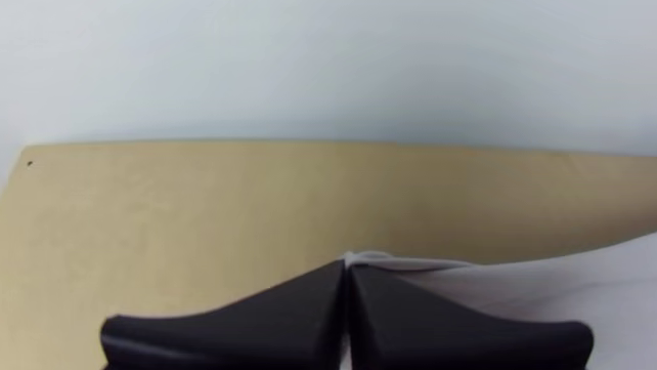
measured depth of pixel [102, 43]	226 mm
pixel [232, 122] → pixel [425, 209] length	183 mm
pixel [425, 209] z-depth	274 mm
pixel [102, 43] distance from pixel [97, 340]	220 mm
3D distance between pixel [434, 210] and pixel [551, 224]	120 mm
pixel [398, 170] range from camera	299 mm
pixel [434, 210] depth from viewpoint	274 mm
